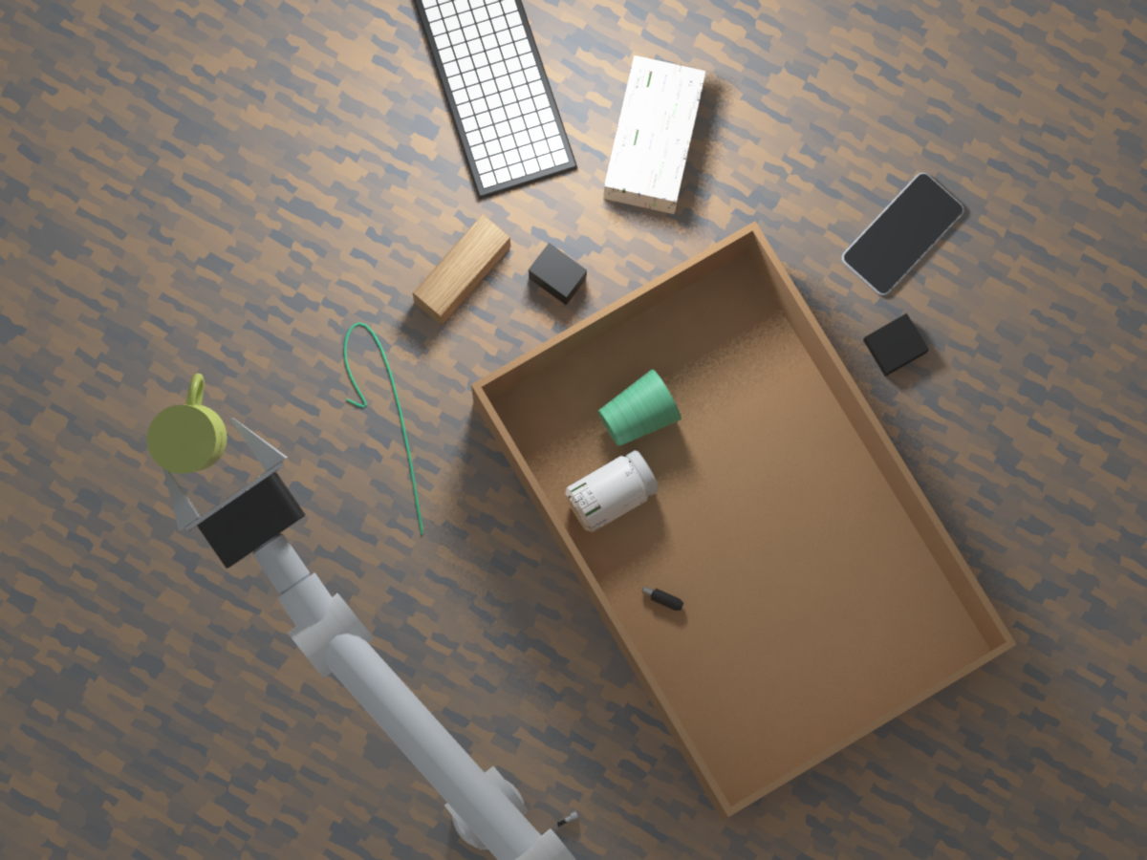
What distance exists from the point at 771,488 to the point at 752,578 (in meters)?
0.115

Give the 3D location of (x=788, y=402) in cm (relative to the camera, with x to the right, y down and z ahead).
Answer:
(26.7, -3.4, 359.6)

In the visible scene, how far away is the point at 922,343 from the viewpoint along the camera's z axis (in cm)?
359.1

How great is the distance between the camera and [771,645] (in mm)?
3544

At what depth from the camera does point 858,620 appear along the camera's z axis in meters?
3.550

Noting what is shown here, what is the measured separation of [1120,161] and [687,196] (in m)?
0.551

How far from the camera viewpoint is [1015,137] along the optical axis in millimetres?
3661

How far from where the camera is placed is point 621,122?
3593 millimetres

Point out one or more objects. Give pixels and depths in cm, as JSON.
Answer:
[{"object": "box", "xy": [896, 344], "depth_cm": 359.0}, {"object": "phone", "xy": [902, 234], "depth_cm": 362.9}]

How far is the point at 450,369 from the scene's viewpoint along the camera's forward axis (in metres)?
3.601

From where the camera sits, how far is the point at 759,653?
354.2 cm

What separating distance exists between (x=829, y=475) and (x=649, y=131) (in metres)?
0.482

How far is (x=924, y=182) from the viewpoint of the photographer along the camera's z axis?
3641mm

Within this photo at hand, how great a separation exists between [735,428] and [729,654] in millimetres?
281

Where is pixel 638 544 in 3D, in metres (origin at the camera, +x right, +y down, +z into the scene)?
(0.080, 0.141, 3.563)
